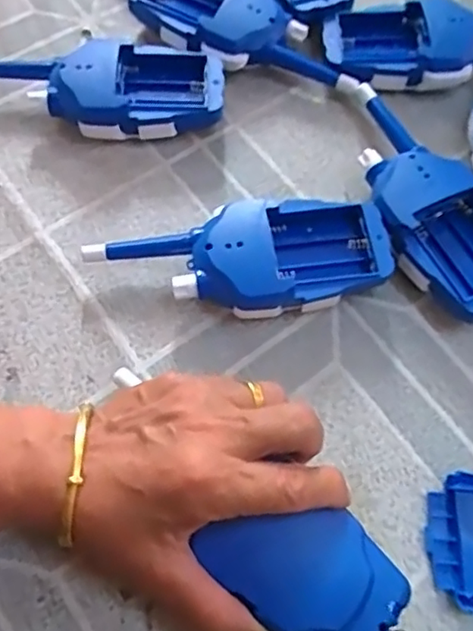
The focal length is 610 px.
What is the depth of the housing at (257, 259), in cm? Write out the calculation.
Edges: (83, 259), (377, 210)
True size ≈ 16.6 cm
Size in pixels = √((377 - 83)² + (259 - 210)²) = 298 px
Depth = focal length × true size / size in pixels = 610 × 16.6 / 298 = 34.0 cm
